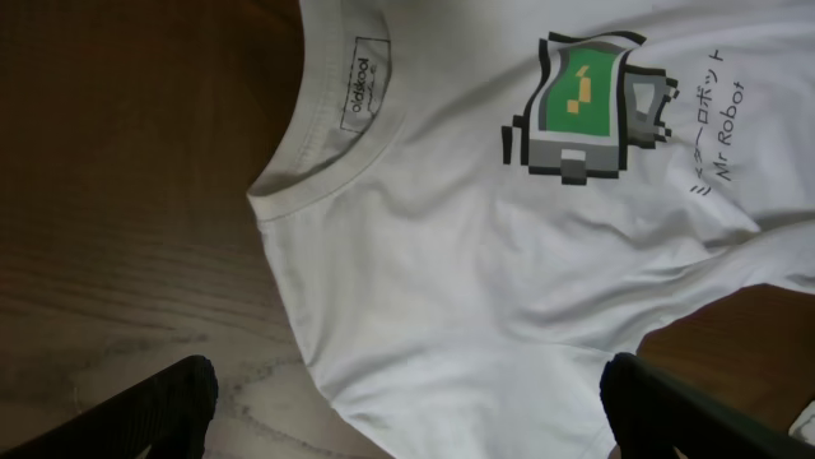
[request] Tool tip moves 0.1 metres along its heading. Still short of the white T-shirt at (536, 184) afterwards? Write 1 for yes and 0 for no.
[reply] 1
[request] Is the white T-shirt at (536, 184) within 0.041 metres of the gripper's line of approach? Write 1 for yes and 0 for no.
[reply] 0
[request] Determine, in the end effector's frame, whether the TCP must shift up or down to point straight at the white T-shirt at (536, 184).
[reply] down
